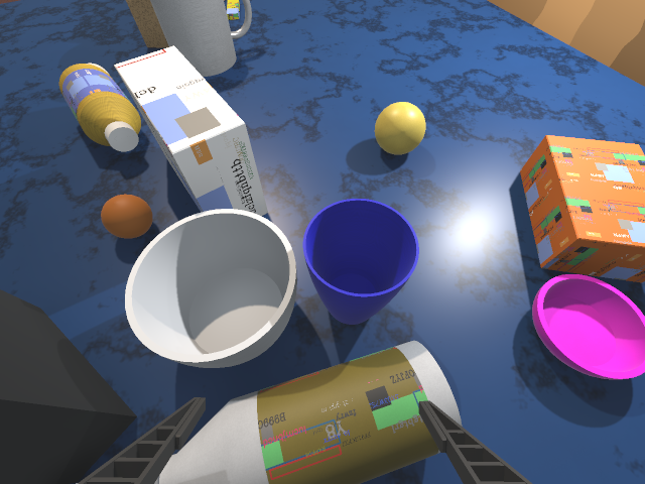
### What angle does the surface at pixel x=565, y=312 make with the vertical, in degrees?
around 90°

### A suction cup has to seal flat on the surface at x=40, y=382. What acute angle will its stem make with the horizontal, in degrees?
around 0°

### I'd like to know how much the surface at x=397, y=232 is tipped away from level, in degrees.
around 85°

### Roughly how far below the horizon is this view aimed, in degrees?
around 58°

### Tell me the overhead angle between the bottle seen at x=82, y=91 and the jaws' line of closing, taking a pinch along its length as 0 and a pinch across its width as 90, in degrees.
around 51°

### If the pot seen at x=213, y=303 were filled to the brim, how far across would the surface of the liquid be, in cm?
around 10.4 cm

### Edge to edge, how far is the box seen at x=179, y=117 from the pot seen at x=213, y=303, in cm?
around 2.6 cm

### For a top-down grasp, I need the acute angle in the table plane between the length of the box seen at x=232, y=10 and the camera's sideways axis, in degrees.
around 83°

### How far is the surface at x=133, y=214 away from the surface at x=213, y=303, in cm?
around 11.4 cm

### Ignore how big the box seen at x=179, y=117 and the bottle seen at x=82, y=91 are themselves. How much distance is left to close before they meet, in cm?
around 2.2 cm

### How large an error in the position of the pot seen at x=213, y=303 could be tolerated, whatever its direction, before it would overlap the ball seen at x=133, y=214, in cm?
around 7.4 cm

